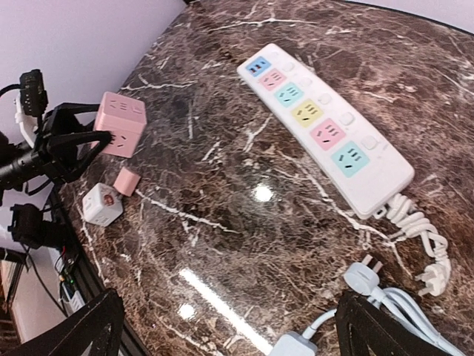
**Because of the pink cube socket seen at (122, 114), which side of the frame is the risky lane, right or left?**
left

**If the next step is backing off from the pink cube socket, which way, left or right in the camera image, should the gripper head?**
right

**Suppose the image is rotated 180 degrees. Which of the white cube seen at (102, 208) or the pink cube socket would end up nearer the top edge?**
the white cube

**Which side of the image centre is crowded by the white cube seen at (102, 208), right or left?**
left

**Suppose a hand presses on the camera-view right side of the white cube seen at (102, 208) and shoves it sideways; will the white cube seen at (102, 208) go toward the gripper or away from the gripper?**
away from the gripper

